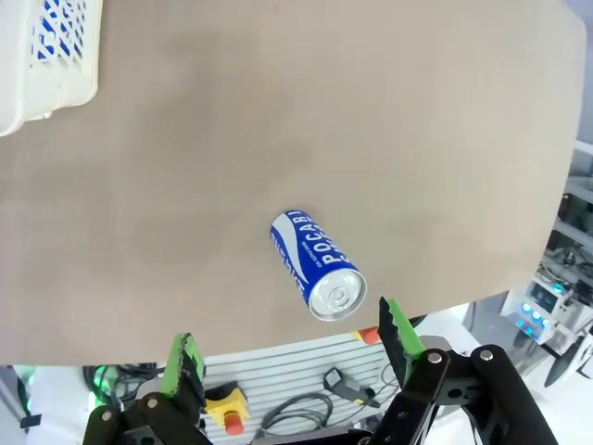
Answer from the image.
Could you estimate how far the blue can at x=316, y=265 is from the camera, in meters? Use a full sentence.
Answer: The blue can at x=316, y=265 sits 0.274 meters from the camera.
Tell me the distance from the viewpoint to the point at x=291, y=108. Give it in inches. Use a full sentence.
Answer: The range from the camera to the point at x=291, y=108 is 12.8 inches.
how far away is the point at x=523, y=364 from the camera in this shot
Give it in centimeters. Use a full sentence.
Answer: From the viewpoint of this photo, the point at x=523, y=364 is 292.4 centimeters away.
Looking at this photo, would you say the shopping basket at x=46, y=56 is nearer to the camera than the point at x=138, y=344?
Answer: Yes
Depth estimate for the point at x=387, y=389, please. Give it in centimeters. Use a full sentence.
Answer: In camera coordinates, the point at x=387, y=389 has a depth of 82.5 centimeters.
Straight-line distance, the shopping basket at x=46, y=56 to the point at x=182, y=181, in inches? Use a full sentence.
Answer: Going straight from the shopping basket at x=46, y=56 to the point at x=182, y=181 covers 7.5 inches.
